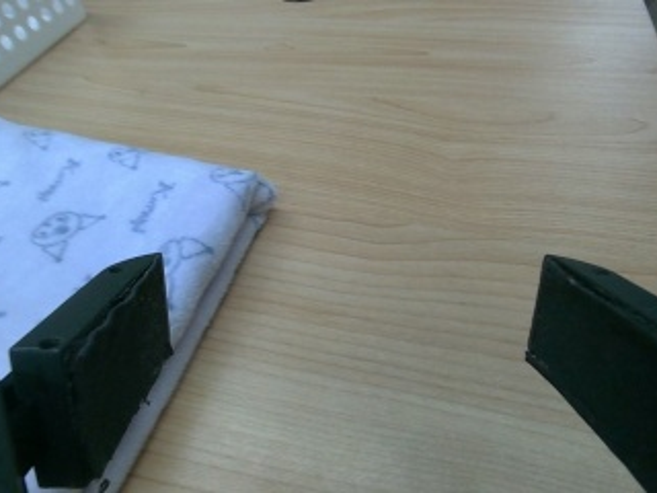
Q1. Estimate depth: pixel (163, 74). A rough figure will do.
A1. 30 cm

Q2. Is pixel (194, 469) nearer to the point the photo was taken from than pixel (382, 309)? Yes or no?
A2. Yes

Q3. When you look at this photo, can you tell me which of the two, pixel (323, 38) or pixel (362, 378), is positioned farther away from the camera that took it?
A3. Pixel (323, 38)

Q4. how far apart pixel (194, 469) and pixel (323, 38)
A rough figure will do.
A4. 28 cm

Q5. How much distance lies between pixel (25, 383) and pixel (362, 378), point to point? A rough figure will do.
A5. 11 cm

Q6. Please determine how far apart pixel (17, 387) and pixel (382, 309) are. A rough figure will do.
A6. 13 cm

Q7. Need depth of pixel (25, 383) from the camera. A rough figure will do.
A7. 6 cm

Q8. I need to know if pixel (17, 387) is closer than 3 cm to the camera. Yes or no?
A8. No

